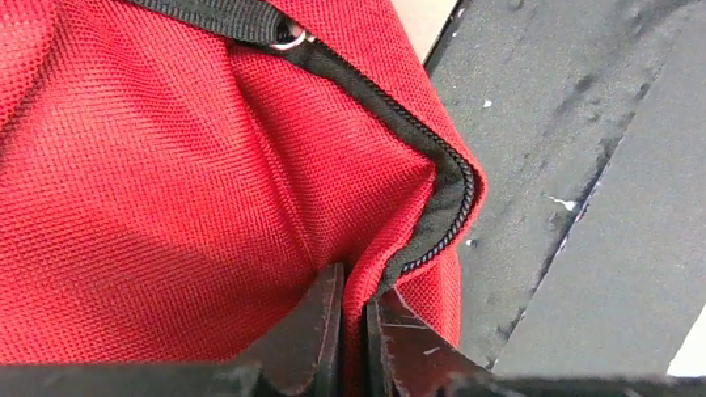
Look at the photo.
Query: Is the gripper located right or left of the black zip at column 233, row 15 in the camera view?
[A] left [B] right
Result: B
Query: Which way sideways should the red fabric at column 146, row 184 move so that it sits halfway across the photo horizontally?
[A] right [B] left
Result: A
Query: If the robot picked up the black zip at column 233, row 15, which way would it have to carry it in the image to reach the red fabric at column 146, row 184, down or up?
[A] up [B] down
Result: B
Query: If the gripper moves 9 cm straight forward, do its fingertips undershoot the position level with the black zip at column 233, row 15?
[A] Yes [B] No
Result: B
